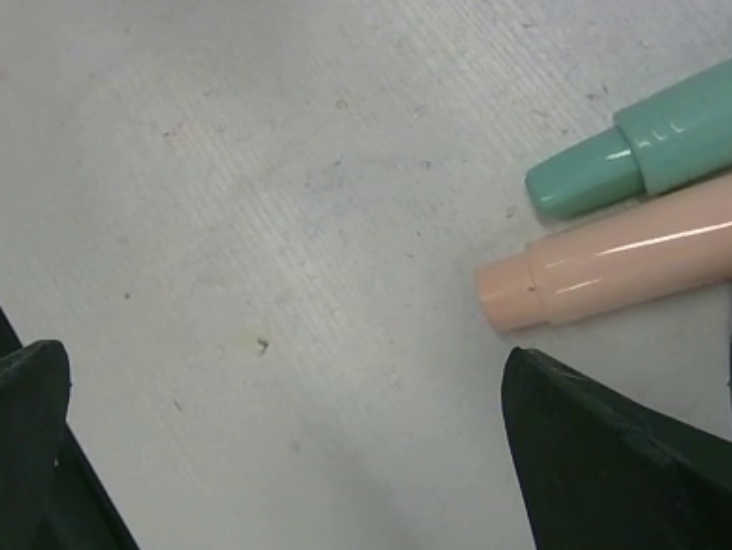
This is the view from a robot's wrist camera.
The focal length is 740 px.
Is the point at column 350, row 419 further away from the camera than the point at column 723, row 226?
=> yes
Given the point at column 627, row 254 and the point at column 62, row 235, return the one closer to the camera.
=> point at column 627, row 254
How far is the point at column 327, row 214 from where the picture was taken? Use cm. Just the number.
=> 30.6
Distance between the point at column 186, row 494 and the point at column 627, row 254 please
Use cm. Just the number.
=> 21.0
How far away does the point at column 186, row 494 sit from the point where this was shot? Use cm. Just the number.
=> 32.5
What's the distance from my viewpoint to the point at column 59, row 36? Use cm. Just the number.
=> 33.5
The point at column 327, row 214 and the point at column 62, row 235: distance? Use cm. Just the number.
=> 13.1
